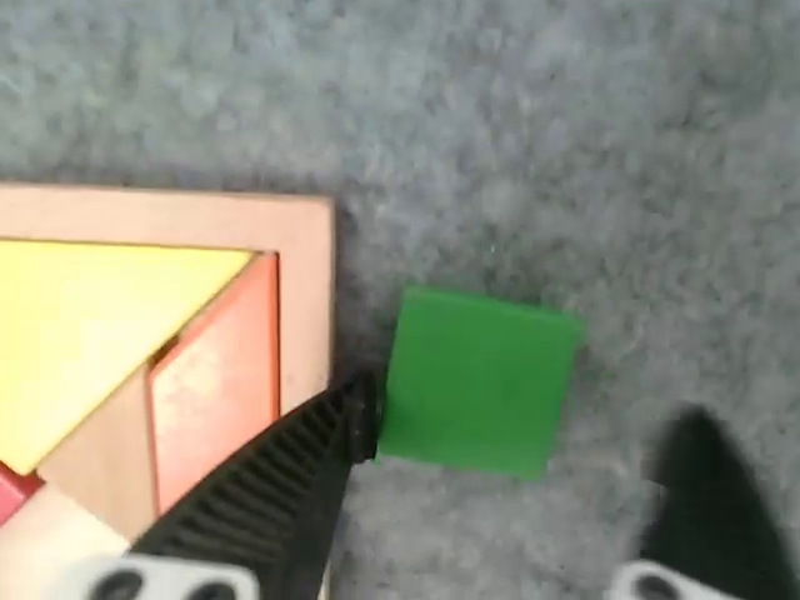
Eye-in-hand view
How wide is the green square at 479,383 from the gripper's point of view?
3.6 centimeters.

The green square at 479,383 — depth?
11.8 centimeters.

